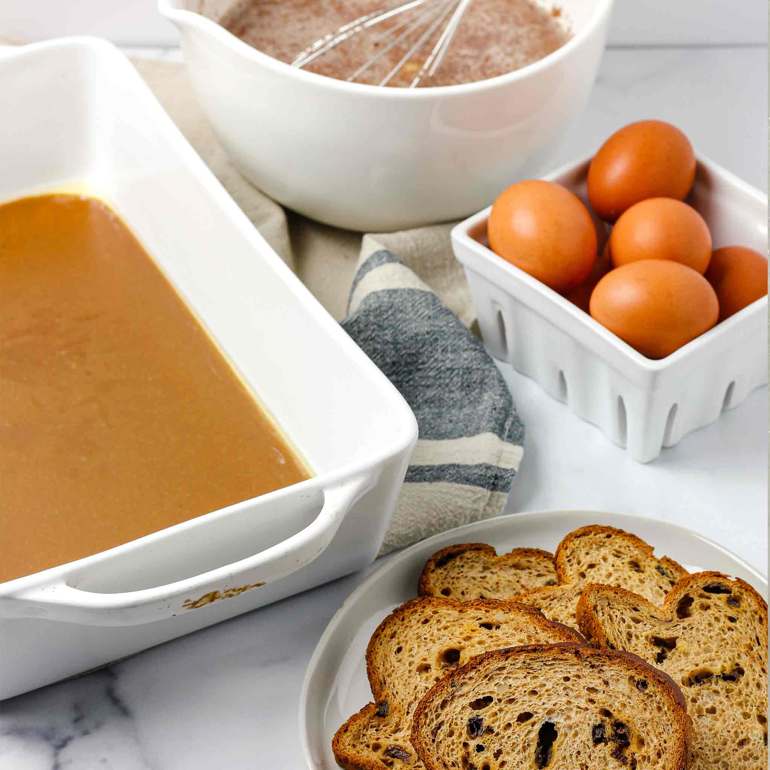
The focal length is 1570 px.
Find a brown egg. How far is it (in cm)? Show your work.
Location: (655, 306)
Opposite edges: (590, 299), (718, 310)
Size in the image = √((718 − 590)² + (310 − 299)²) = 128 px
Physical size ≈ 5.4 cm
Distance from the camera = focal length × physical size ÷ size in the image = 1570 × 5.4 ÷ 128 = 66.2 cm
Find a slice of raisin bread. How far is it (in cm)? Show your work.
Location: (570, 570)
Opposite edges: (420, 580), (683, 568)
Size in the image = √((683 − 420)² + (580 − 568)²) = 263 px
Physical size ≈ 11.0 cm
Distance from the camera = focal length × physical size ÷ size in the image = 1570 × 11.0 ÷ 263 = 65.7 cm
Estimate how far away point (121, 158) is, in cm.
79.4
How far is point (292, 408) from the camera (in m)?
0.69
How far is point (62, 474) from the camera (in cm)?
65.9
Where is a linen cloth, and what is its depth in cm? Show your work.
Location: (392, 332)
Opposite edges: (172, 63), (503, 502)
Size in the image = √((503 − 172)² + (502 − 63)²) = 550 px
Physical size ≈ 25.8 cm
Distance from the camera = focal length × physical size ÷ size in the image = 1570 × 25.8 ÷ 550 = 73.6 cm
